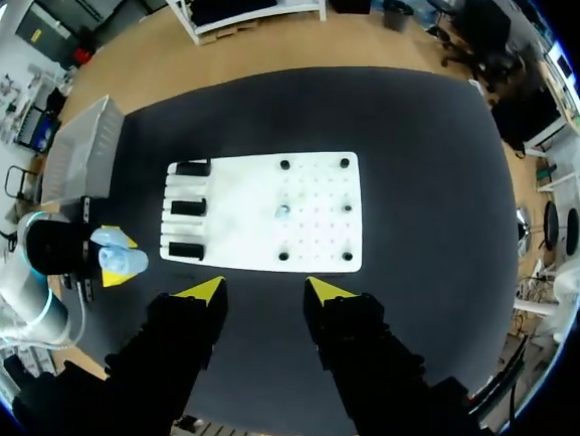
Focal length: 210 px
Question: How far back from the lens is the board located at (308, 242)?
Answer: About 27.0 cm.

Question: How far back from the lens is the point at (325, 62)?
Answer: About 110.7 cm.

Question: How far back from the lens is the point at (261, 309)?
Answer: About 27.0 cm.

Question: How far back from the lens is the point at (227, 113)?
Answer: About 31.4 cm.

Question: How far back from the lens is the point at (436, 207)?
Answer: About 25.7 cm.

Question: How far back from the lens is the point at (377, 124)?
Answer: About 28.1 cm.

